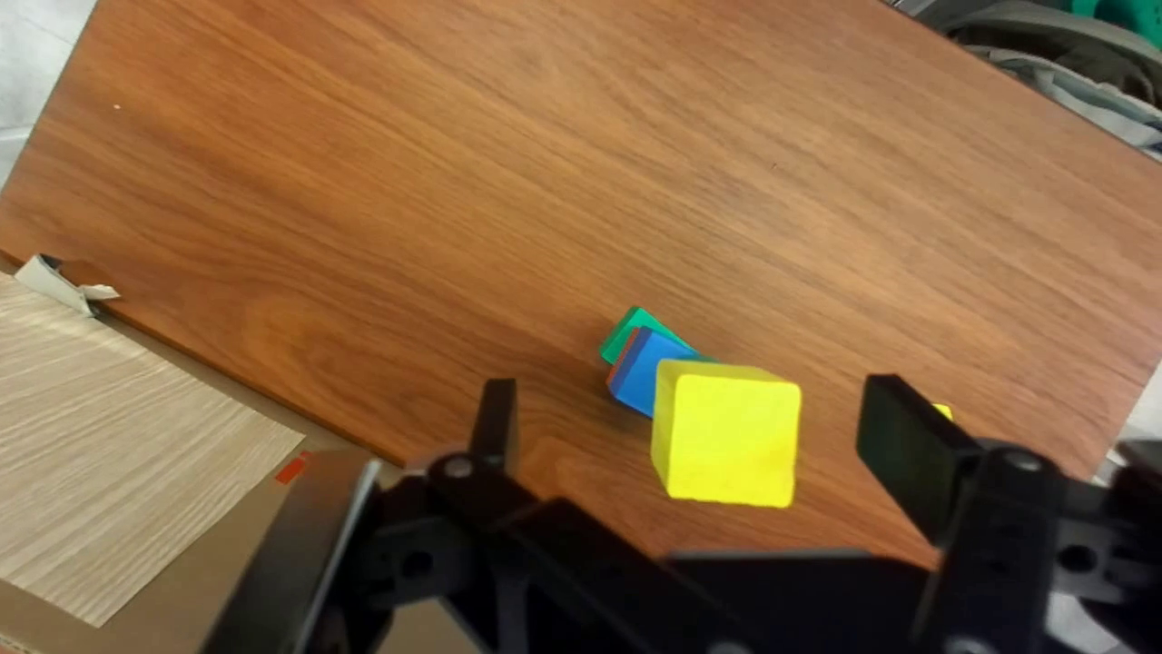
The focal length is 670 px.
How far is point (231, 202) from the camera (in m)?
0.36
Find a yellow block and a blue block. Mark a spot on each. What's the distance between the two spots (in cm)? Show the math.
Yellow block: at (723, 446), depth ≈ 15.8 cm
Blue block: at (631, 391), depth ≈ 24.6 cm
Gap across the image ≈ 1.6 cm
Depth gap = 24.6 - 15.8 = 8.8 cm
Distance = √(gap across the image² + depth gap²) = √(1.6² + 8.8²) = 8.9 cm
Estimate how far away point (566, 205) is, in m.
0.36
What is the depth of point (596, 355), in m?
0.37
